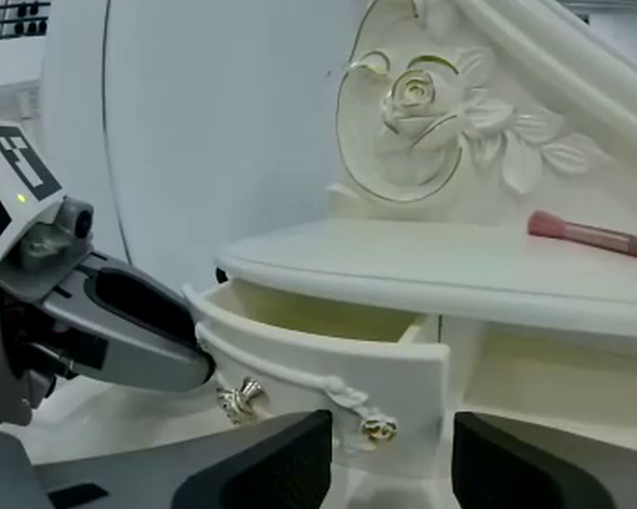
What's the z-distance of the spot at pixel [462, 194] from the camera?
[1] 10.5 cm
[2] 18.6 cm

[2] 18.6 cm

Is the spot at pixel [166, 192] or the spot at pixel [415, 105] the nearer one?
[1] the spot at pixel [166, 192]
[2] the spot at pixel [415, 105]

[2] the spot at pixel [415, 105]

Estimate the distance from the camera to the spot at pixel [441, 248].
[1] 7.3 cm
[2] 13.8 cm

[2] 13.8 cm

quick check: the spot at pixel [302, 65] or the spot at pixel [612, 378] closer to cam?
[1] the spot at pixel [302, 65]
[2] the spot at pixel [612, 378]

[2] the spot at pixel [612, 378]

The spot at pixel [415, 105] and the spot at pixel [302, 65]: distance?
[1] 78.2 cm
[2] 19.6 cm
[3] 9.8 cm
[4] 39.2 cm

[2] 19.6 cm

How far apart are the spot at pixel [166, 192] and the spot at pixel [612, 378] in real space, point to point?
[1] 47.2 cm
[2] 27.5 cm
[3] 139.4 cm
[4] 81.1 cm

[4] 81.1 cm

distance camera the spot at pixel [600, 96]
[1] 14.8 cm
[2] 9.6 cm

[2] 9.6 cm

